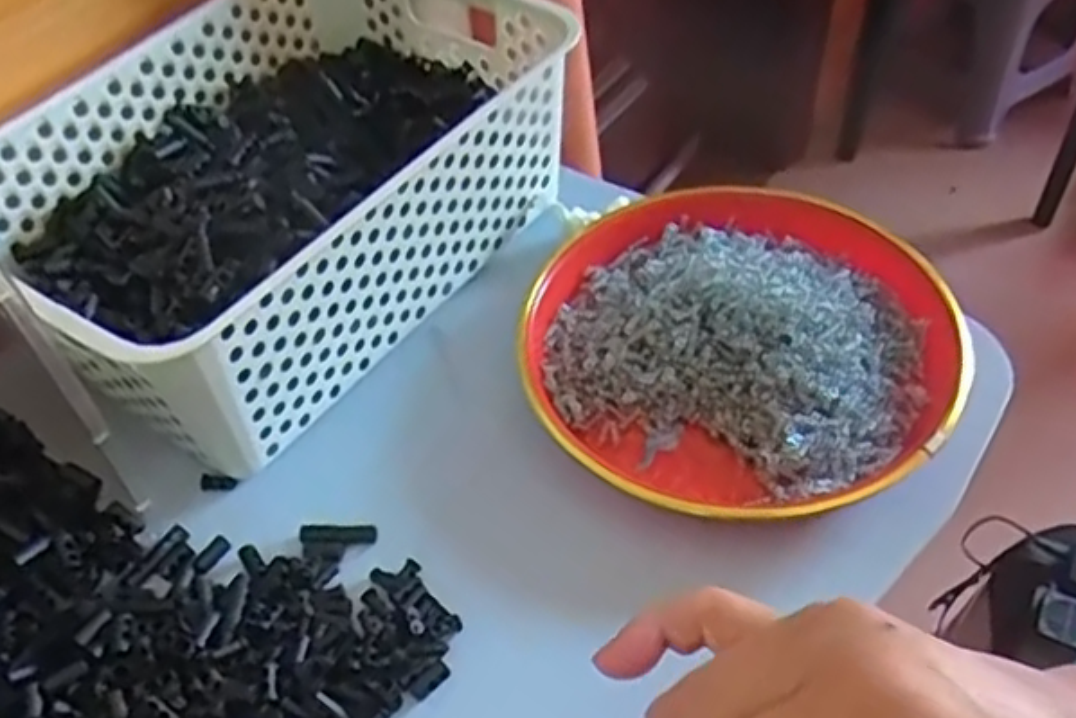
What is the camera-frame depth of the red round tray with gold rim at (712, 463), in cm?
51.2
